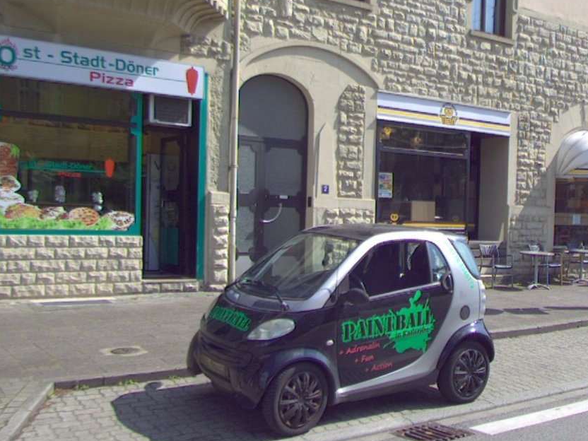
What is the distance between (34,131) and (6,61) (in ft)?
12.6

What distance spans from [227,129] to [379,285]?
550 cm

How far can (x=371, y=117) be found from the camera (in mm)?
13103

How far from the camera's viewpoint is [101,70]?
34.7 ft

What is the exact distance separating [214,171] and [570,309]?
6.10m

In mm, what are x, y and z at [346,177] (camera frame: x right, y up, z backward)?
(990, 775, -12927)

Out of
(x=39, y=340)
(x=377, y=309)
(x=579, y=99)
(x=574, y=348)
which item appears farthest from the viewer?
(x=579, y=99)

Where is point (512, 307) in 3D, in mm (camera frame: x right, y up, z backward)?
(3459, -1320, -10756)

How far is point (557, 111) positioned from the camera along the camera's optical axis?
1565cm

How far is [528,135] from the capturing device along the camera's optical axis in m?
15.2

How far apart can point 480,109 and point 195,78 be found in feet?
20.7

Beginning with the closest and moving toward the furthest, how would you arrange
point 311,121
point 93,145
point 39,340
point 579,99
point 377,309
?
1. point 377,309
2. point 39,340
3. point 311,121
4. point 93,145
5. point 579,99

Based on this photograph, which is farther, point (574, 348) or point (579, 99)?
point (579, 99)

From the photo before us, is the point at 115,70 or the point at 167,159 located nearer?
the point at 115,70

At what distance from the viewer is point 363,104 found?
512 inches

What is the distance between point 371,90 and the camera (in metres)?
13.1

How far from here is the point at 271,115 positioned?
40.6ft

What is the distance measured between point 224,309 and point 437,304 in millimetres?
1798

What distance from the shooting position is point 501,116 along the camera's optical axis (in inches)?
580

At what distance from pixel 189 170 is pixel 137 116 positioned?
1.43 m

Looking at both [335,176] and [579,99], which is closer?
[335,176]

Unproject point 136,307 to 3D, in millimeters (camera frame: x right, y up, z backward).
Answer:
(-2085, -1125, -9667)

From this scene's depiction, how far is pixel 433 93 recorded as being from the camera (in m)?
13.9
